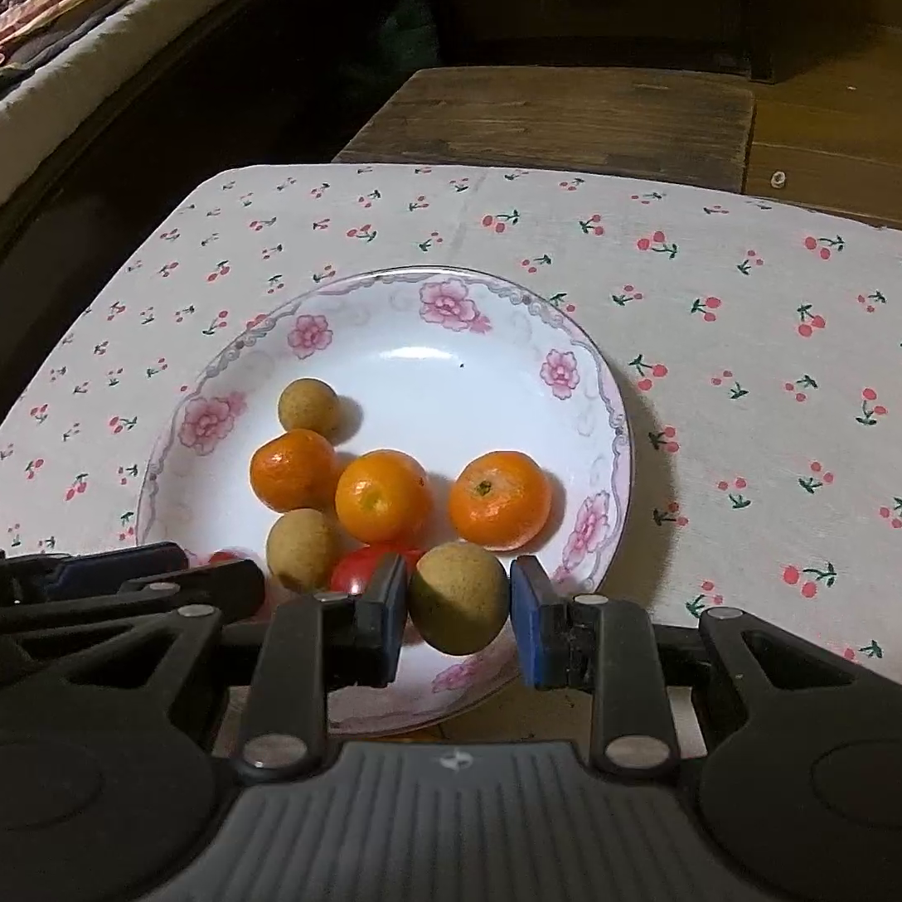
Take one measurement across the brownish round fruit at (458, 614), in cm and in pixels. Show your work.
Real size ≈ 2.6 cm
Opposite edges: (458, 540), (458, 656)
Size in pixels = 656 - 540 = 116 px
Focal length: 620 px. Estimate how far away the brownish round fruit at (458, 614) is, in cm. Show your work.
Distance = focal length * real size / size in pixels = 620 * 2.6 / 116 = 13.9 cm
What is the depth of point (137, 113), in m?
0.434
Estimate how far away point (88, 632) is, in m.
0.101
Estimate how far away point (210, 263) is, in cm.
35.8
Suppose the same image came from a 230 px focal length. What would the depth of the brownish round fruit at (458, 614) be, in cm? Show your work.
Distance = focal length * real size / size in pixels = 230 * 2.6 / 116 = 5.2 cm
